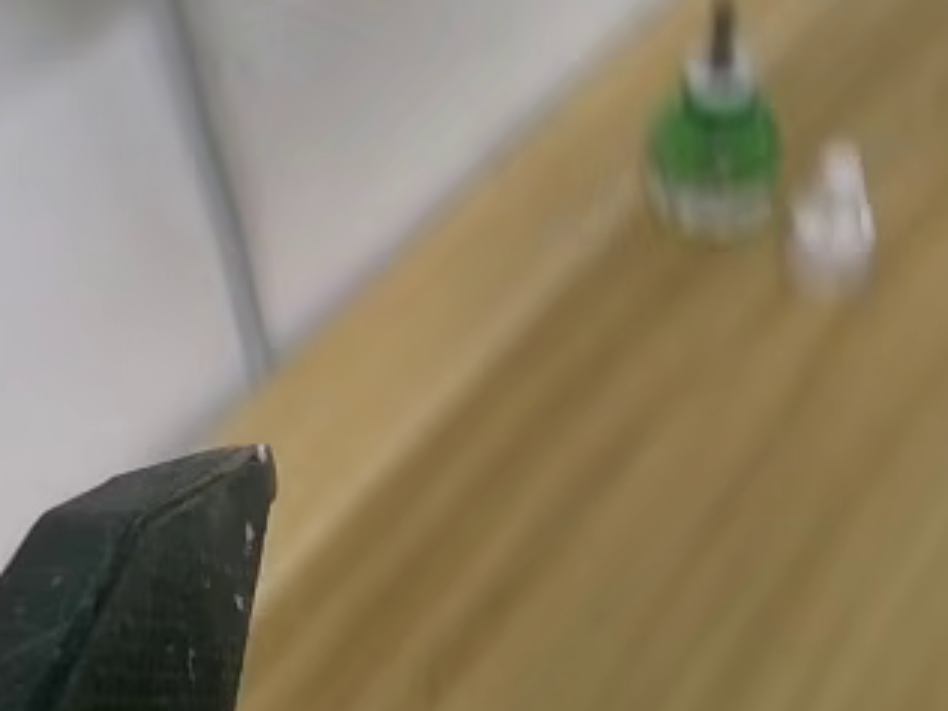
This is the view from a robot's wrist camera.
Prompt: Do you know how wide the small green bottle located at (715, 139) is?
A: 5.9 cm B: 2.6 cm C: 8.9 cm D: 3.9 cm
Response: D

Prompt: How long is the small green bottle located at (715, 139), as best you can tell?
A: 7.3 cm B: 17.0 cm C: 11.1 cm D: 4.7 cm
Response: A

